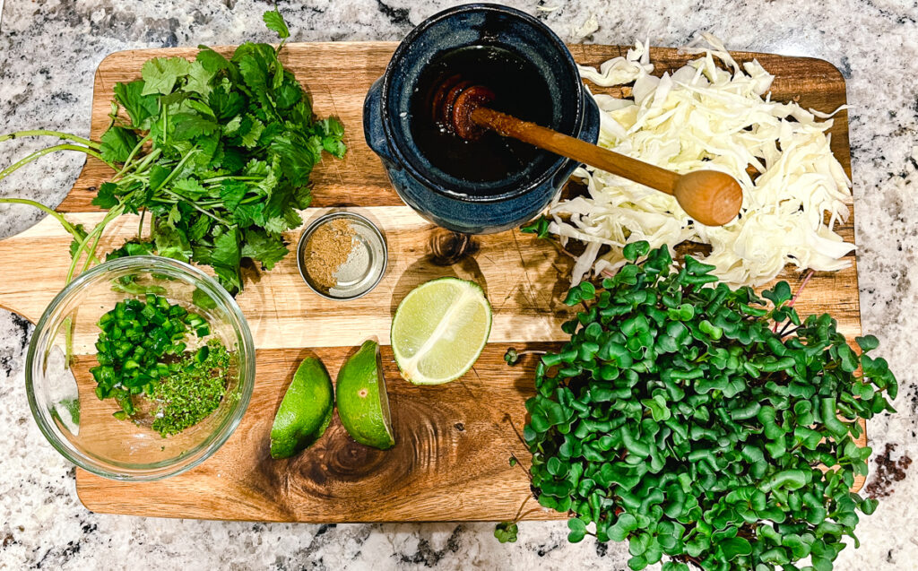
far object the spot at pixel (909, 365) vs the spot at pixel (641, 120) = the spot at pixel (909, 365)
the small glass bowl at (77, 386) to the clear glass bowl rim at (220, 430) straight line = 8 cm
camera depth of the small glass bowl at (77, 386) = 44 cm
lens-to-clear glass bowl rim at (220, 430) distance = 42 cm
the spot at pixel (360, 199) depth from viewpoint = 45 cm
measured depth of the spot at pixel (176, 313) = 43 cm
